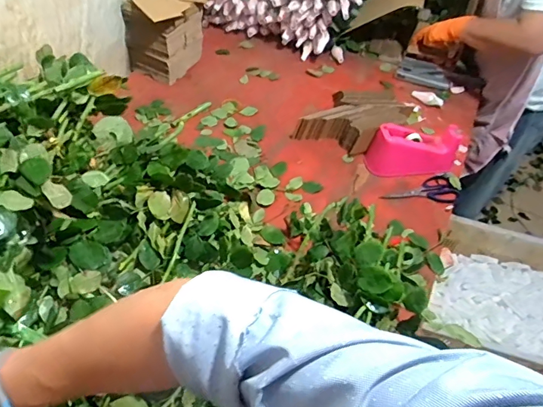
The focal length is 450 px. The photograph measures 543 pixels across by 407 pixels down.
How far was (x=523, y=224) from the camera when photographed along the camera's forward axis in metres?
2.33

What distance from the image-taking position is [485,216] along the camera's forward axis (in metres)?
2.32

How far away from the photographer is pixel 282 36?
1.41 m

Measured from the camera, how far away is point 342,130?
113.1 cm

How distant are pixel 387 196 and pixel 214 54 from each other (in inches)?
27.31

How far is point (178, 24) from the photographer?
1.16 metres

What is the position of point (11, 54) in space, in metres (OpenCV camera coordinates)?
(-0.523, -0.301, 0.871)

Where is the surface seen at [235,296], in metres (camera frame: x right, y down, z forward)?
(-0.027, 0.069, 0.337)

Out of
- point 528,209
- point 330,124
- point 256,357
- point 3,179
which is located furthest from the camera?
point 528,209

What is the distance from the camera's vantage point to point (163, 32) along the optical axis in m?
1.13

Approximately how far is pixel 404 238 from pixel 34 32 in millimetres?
883

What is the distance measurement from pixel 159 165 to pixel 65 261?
0.746ft

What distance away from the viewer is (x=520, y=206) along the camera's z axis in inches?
93.55

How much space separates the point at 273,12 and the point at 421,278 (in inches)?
35.50

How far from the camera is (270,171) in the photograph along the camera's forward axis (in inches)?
42.04

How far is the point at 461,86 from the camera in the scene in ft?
4.63

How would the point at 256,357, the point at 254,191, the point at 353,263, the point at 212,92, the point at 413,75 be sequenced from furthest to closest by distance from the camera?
the point at 413,75, the point at 212,92, the point at 254,191, the point at 353,263, the point at 256,357

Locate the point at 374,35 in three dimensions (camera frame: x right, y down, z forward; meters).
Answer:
(0.336, -0.552, 1.514)

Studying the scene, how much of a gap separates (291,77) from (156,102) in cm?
42.0

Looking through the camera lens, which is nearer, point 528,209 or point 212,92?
point 212,92

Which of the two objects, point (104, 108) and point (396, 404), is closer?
point (396, 404)

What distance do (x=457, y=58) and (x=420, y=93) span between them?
0.19 m

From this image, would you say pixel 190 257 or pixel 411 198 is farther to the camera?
pixel 411 198
